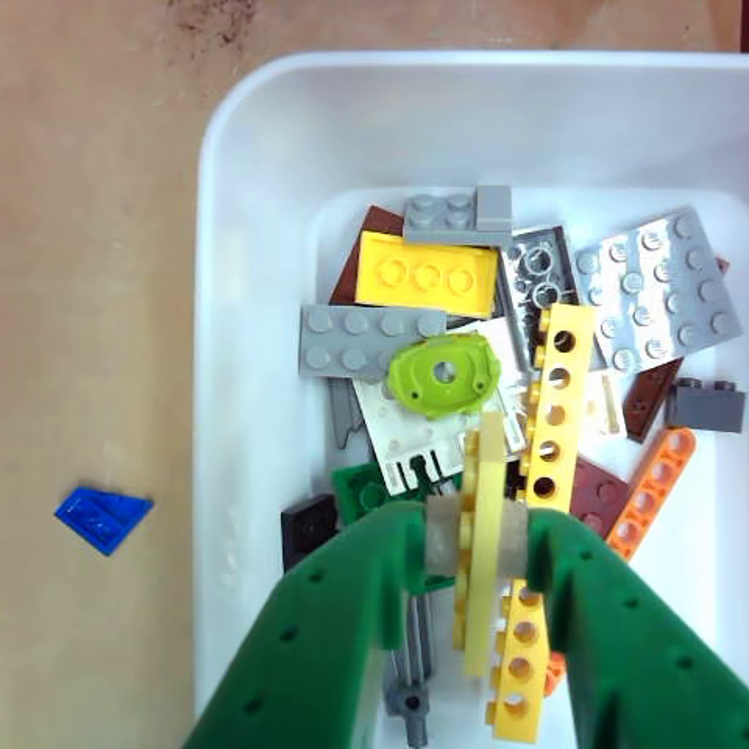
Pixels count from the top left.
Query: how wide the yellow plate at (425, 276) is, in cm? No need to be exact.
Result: 2
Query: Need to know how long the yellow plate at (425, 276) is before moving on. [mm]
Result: 54
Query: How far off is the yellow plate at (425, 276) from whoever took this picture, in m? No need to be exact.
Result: 0.21
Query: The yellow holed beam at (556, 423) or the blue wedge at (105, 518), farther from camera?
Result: blue wedge
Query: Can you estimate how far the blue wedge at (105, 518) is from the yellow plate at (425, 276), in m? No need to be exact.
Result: 0.17
